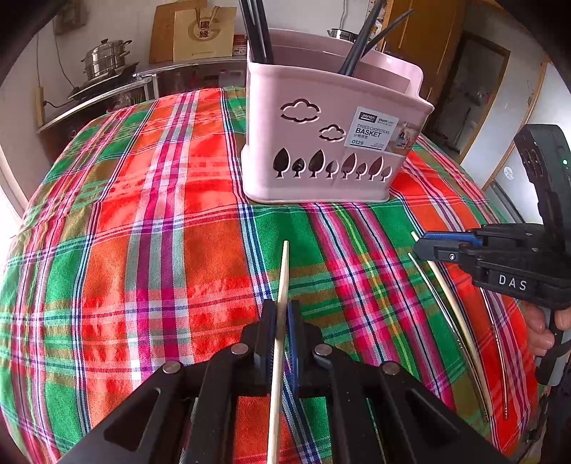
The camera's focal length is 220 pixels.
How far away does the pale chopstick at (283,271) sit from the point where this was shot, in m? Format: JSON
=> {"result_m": 0.135}
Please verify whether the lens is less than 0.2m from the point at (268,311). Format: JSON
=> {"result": true}
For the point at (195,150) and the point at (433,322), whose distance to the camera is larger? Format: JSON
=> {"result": "point at (195,150)"}
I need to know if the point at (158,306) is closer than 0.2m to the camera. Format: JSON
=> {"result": true}
